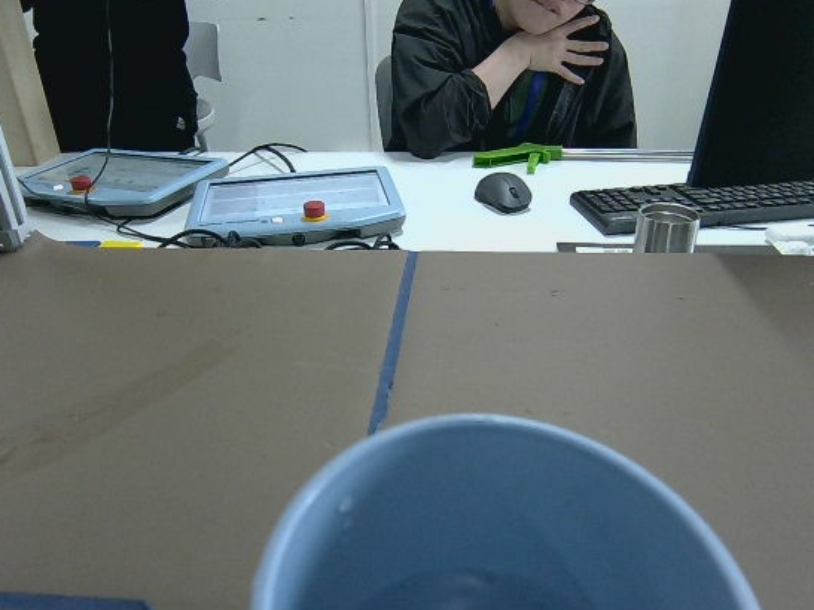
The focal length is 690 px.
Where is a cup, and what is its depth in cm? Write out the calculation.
Pixel: (668, 225)
Endpoints: (636, 227), (698, 227)
Span in the image = 698 - 636 = 62 px
True span ~ 5.6 cm
Depth = focal length * true span / span in the image = 690 * 5.6 / 62 = 62.3 cm
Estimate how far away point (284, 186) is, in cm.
103.9
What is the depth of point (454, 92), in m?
1.19
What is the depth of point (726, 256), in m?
0.62
